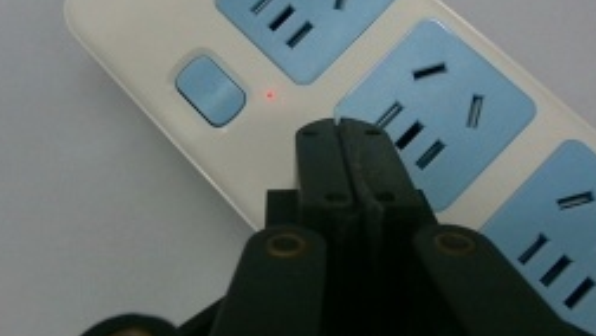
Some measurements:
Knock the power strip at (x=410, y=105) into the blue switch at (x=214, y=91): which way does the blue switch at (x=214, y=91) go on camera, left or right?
Left
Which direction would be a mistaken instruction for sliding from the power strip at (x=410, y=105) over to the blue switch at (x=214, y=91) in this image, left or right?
Right
